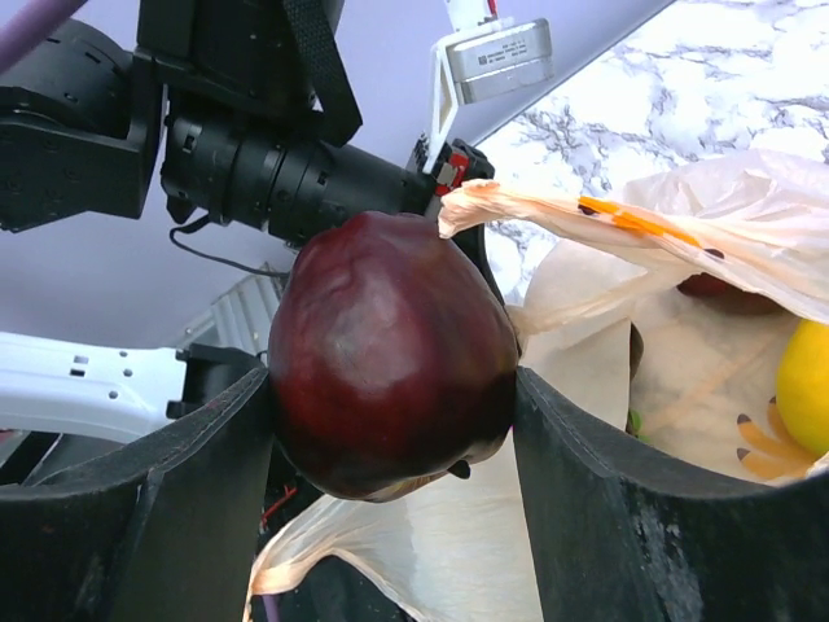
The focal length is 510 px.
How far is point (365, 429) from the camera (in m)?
0.115
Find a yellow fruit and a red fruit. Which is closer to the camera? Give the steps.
Yellow fruit: at (805, 366), depth ≈ 29.4 cm
Red fruit: at (393, 350), depth ≈ 11.6 cm
Comparison: 11.6 < 29.4
Answer: red fruit
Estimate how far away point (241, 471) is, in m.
0.109
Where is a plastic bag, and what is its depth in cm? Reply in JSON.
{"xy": [444, 550], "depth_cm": 28.7}
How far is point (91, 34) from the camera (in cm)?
21.7
